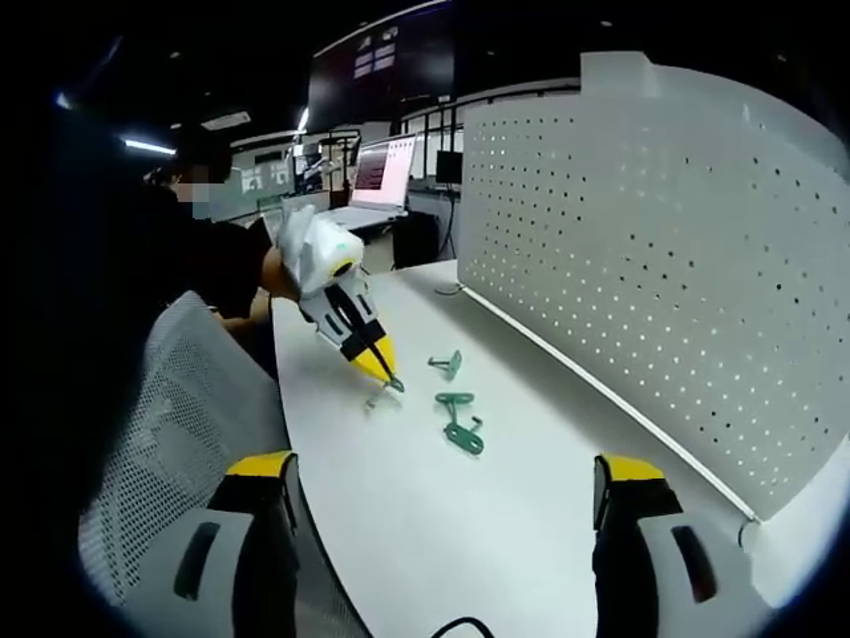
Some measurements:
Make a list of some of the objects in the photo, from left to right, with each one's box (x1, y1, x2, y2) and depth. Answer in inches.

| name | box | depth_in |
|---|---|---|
| silver laptop | [323, 134, 416, 230] | 30.3 |
| black monitor | [436, 150, 462, 183] | 97.7 |

